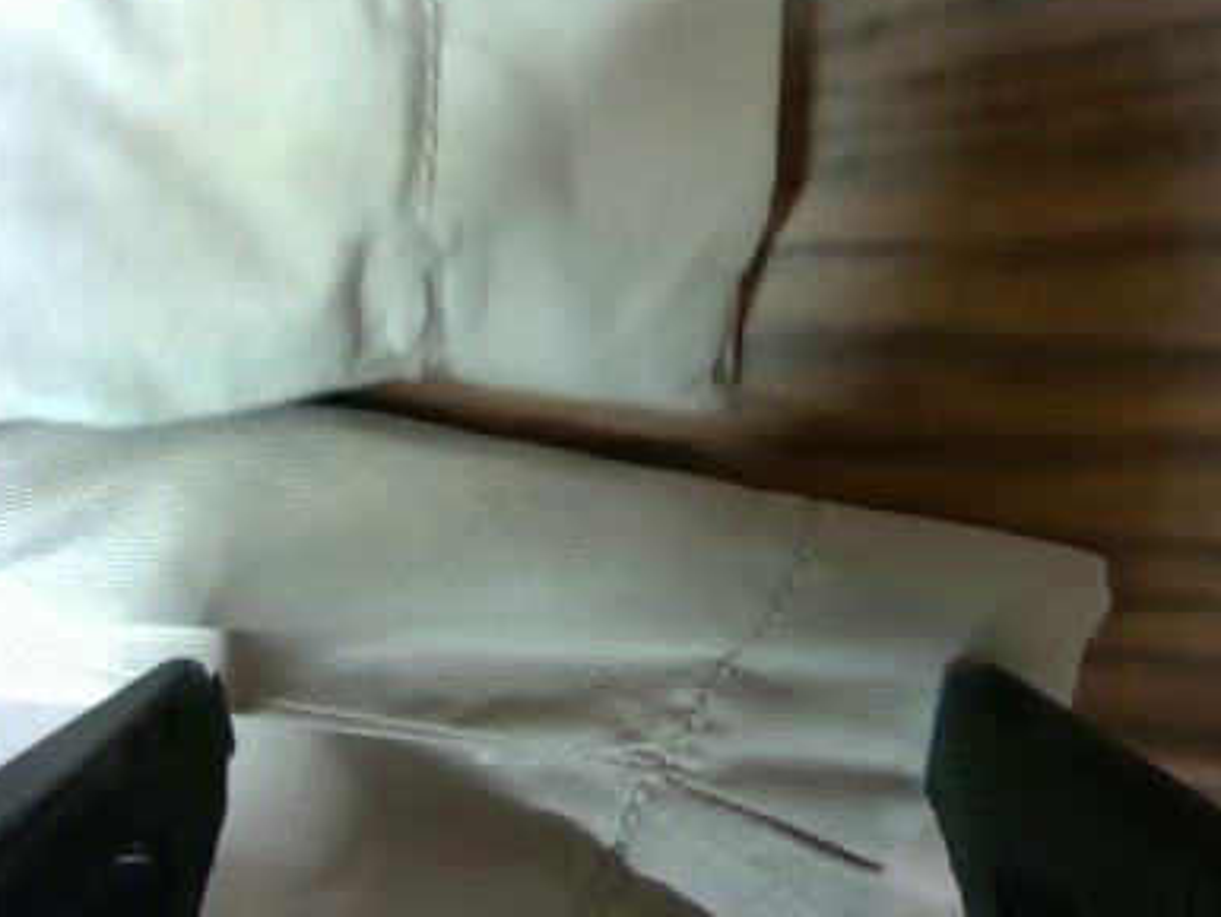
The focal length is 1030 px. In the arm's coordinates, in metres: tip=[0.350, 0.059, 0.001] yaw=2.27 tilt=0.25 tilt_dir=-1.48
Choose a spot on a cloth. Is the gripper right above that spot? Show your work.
Cloth: pixel (150, 96)
Where the gripper would land: (600, 658)
Offset right in the image: about -0.047 m
Offset up in the image: about 0.054 m
Image right, in the arm's axes = (cos(yaw), sin(yaw)) = (cos(2.27), sin(2.27)) = (-0.644, 0.765)
Image up, in the arm's axes = (-sin(yaw), cos(yaw)) = (-0.765, -0.644)
Move = offset right * image right + offset up * image up = -0.047 * (-0.644, 0.765) + 0.054 * (-0.765, -0.644) = (-0.011, -0.071) m
Goal = tip + move = (0.350, 0.059) + (-0.011, -0.071) = (0.339, -0.012) m
Length of the move = sqrt((-0.011)^2 + (-0.071)^2) = 0.072 m
Lined up (within 0.02 m)? 0.072 >= 0.02, so no
